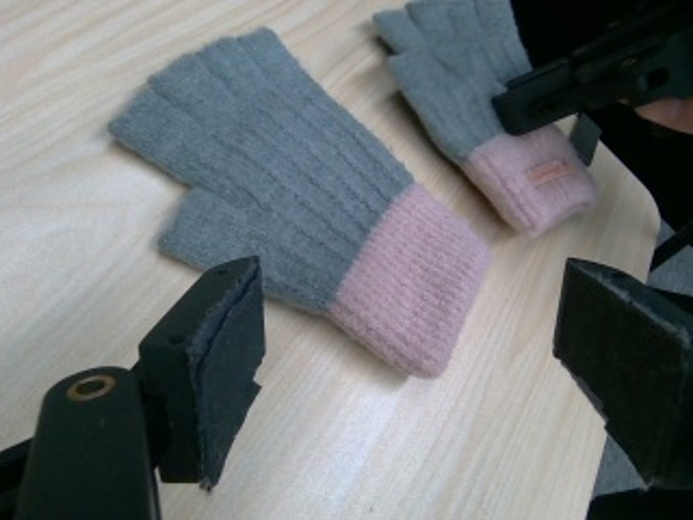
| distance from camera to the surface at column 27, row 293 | 15 centimeters |
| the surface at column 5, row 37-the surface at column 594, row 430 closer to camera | the surface at column 5, row 37 |
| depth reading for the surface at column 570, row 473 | 21 centimeters |
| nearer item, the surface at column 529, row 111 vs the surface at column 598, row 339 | the surface at column 598, row 339 |
